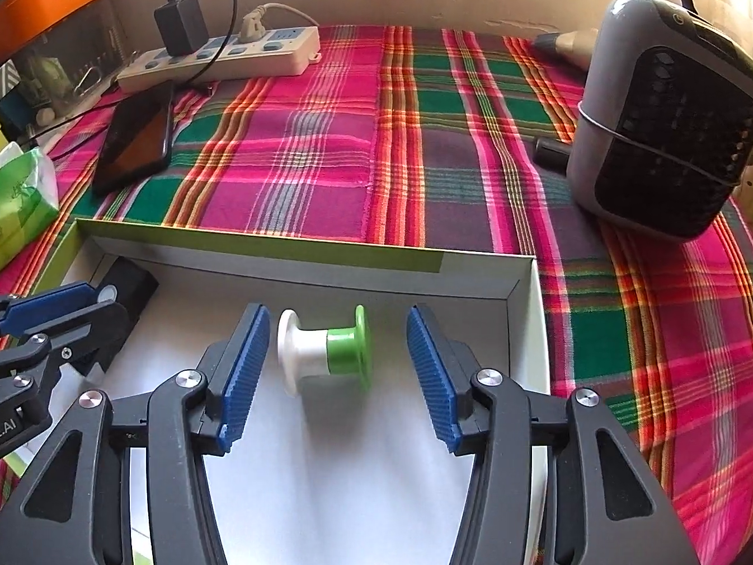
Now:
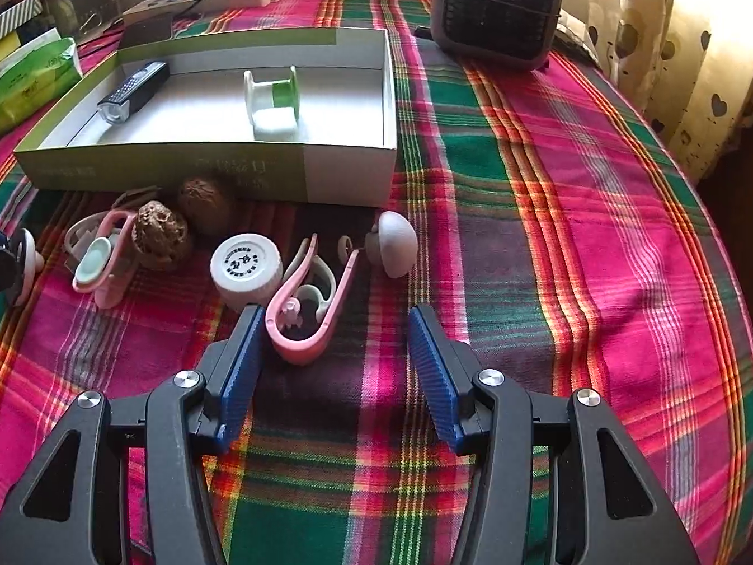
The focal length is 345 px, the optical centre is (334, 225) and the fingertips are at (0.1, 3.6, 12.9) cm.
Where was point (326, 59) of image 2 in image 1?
[419, 285]
